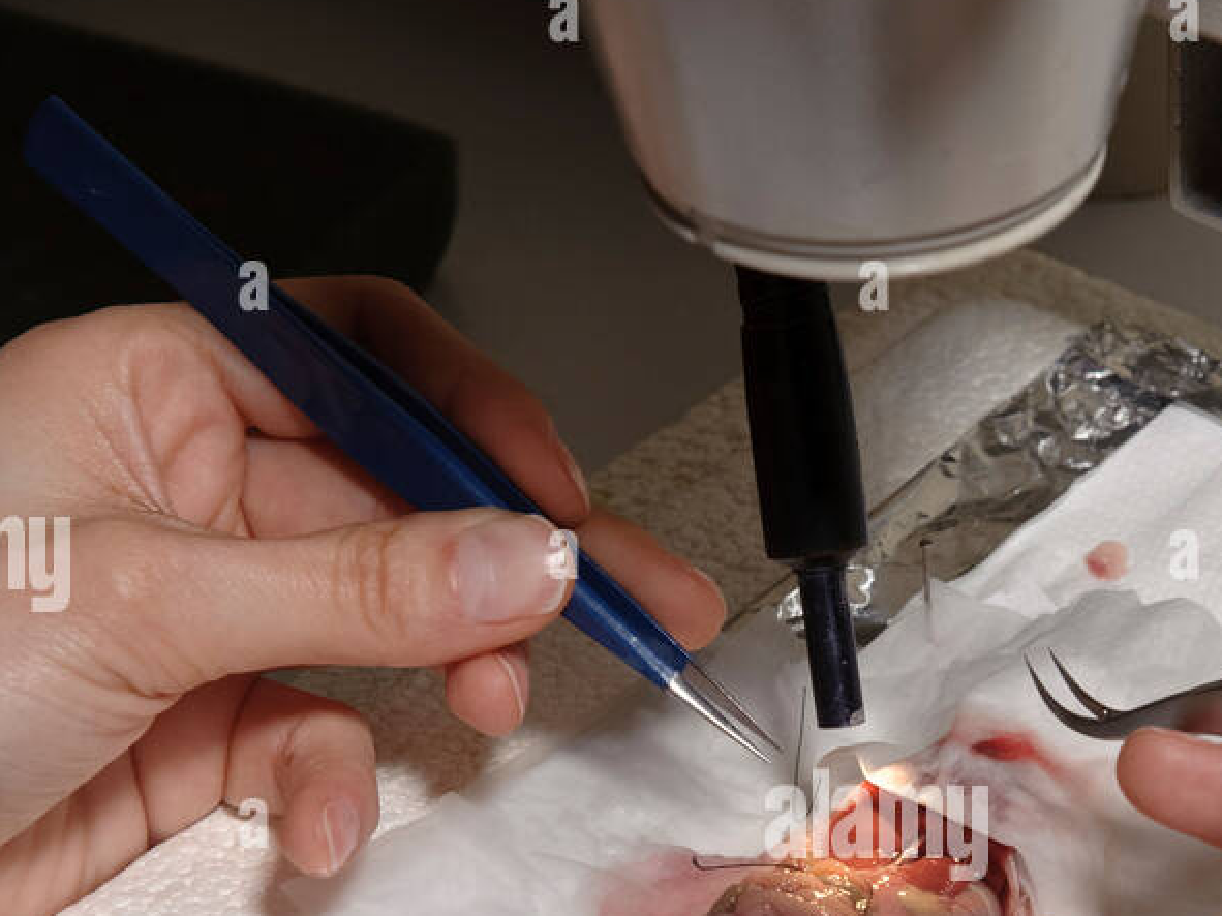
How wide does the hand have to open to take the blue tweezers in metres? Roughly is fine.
0.01
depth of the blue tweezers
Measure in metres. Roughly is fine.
0.49
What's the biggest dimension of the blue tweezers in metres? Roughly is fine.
0.12
